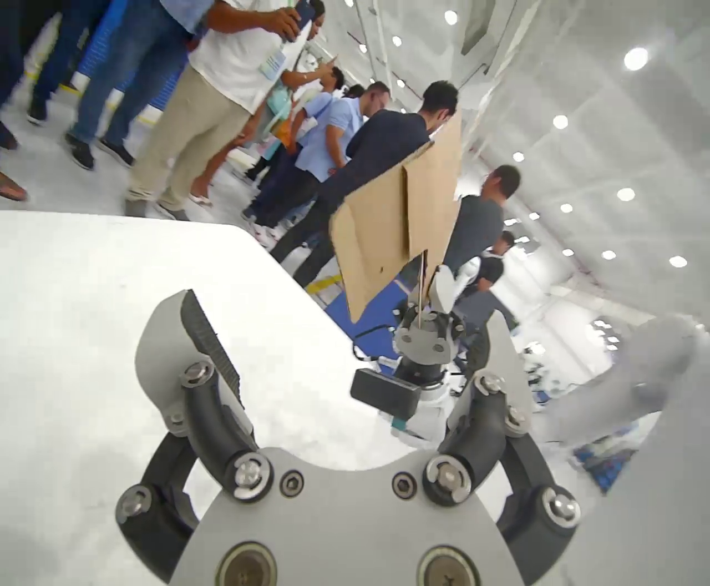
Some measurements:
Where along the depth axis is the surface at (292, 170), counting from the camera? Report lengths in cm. ~230.3 cm
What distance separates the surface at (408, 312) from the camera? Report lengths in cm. ~30.8 cm
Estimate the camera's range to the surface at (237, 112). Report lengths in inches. ~54.2 in
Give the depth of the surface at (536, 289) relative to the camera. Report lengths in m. ~6.096 m
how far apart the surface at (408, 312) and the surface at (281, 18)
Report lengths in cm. ~128.8 cm
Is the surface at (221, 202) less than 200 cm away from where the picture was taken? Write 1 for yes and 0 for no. 0
